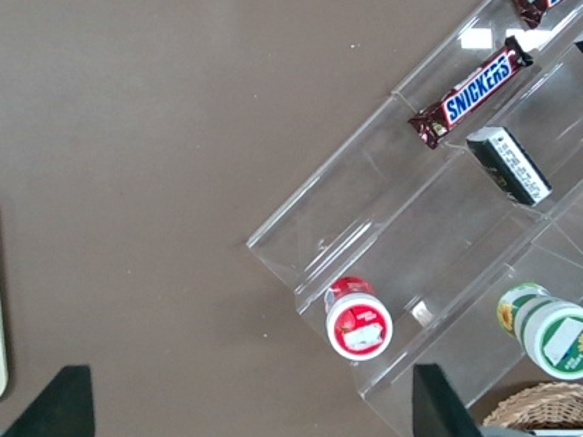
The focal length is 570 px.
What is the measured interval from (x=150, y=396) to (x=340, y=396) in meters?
0.21

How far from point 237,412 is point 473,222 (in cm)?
34.1

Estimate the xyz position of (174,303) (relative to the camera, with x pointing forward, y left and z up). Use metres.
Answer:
(0.639, 0.131, -0.095)

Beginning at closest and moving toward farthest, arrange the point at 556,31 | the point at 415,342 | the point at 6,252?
the point at 415,342 < the point at 556,31 < the point at 6,252

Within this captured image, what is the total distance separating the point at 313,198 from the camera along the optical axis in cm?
62.2

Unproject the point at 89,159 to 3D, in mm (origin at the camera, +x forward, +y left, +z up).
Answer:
(614, 221, 66)

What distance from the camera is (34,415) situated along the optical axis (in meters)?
0.12

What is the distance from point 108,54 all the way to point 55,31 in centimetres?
6.0

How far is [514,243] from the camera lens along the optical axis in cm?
49.3

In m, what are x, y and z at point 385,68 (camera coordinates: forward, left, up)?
(0.605, -0.103, 0.165)

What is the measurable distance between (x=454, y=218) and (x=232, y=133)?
262mm

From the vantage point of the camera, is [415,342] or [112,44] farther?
[112,44]

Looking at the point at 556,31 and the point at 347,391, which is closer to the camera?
the point at 556,31

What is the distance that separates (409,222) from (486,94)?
6.46 inches

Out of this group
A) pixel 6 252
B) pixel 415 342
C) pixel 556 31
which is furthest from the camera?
pixel 6 252

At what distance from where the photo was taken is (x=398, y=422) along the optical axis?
1.876 feet

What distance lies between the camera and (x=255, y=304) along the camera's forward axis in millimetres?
638

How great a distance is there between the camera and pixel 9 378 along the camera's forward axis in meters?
0.65

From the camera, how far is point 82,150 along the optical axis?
2.009 feet

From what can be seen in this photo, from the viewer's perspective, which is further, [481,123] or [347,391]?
[347,391]

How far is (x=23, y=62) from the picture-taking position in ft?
1.96

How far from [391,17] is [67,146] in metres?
0.38

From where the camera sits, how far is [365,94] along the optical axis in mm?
608
